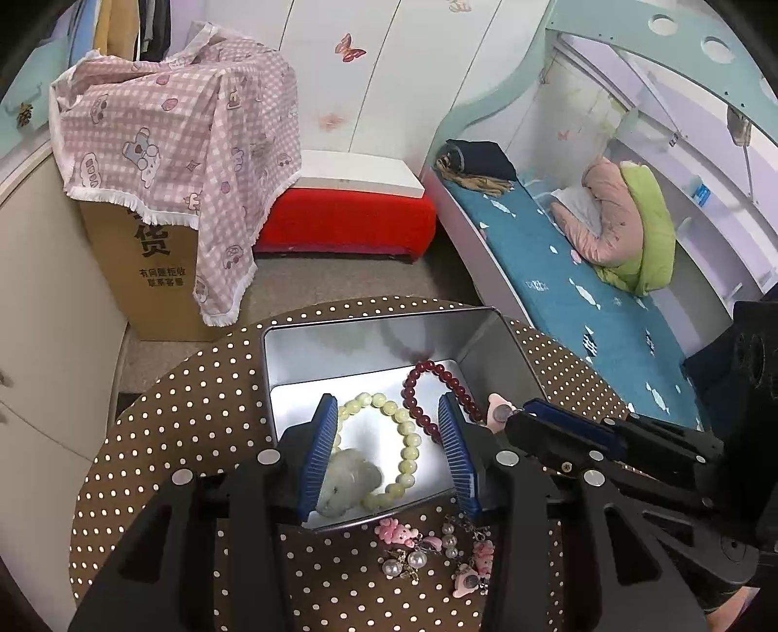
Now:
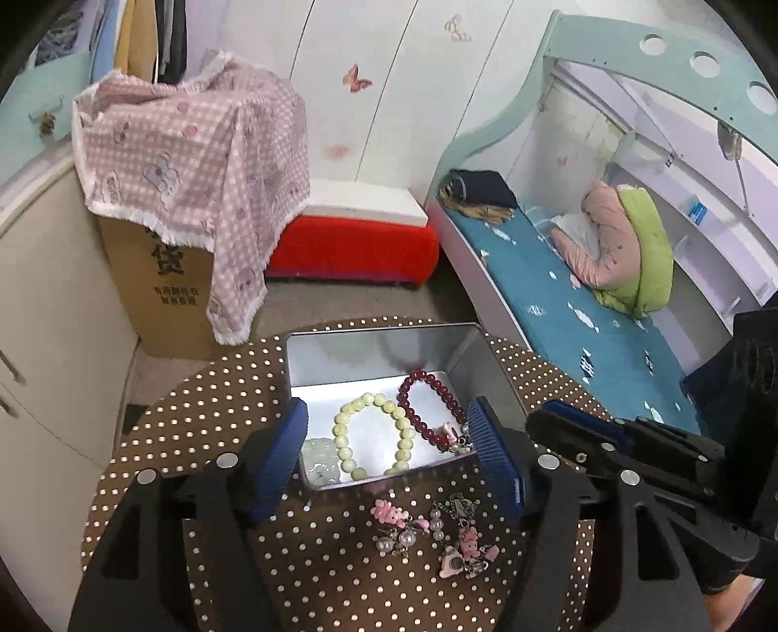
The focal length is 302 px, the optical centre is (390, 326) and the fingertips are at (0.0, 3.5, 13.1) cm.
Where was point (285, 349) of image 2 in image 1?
[265, 349]
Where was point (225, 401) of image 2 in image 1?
[206, 399]
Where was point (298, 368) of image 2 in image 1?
[285, 363]
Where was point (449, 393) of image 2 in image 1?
[460, 386]
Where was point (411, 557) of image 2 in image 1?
[422, 578]
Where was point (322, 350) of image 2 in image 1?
[314, 340]
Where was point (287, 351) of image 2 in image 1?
[267, 346]
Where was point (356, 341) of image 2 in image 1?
[354, 329]
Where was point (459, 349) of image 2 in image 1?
[474, 337]
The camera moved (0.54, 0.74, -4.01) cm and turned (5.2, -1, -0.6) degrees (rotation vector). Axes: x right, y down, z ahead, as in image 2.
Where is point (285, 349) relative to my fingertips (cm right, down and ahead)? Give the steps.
Same point in image 1: (265, 349)
Lens distortion: small
With the camera's turn undone = (265, 349) rotated by (-5.2, 1, 0.6) degrees = (269, 375)
Parallax in y = 375 - 349 = 26 px
Pixels from centre = 375 - 326 = 49 px
Depth = (focal length * move down - pixels from centre * move ahead) / parallax = (302 * 0.74 - 49 * (-4.01)) / 26 = (223.48 - (-196.49)) / 26 = 419.97 / 26 = 16.2 cm
Right of the camera: about -5.9 cm
Down from the camera: about 1.3 cm
Offset = (right, down, depth) - fingertips = (-5.9, 1.3, 16.2) - (0.0, 3.5, 13.1) = (-5.9, -2.2, 3.1) cm
Between the fingers? no
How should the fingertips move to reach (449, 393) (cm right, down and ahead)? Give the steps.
Same point in image 1: (460, 386)
Lens distortion: small
With the camera's turn undone = (460, 386) rotated by (-5.2, 1, 0.6) degrees = (466, 416)
Parallax in y = 416 - 393 = 23 px
Pixels from centre = 416 - 326 = 90 px
Depth = (focal length * move down - pixels from centre * move ahead) / parallax = (302 * 0.74 - 90 * (-4.01)) / 23 = (223.48 - (-360.9)) / 23 = 584.38 / 23 = 25.4 cm
Right of the camera: about 5.1 cm
Down from the camera: about 5.8 cm
Offset = (right, down, depth) - fingertips = (5.1, 5.8, 25.4) - (0.0, 3.5, 13.1) = (5.1, 2.3, 12.3) cm
Between the fingers? no
